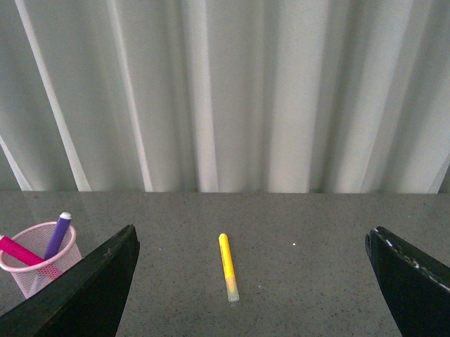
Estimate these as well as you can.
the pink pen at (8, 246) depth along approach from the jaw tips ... 17.4 centimeters.
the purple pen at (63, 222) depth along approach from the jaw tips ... 21.8 centimeters.
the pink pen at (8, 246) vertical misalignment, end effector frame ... Down by 18.2 centimeters.
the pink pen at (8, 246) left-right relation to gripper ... Left.
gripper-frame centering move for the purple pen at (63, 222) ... Left by 23.1 centimeters and down by 18.2 centimeters.
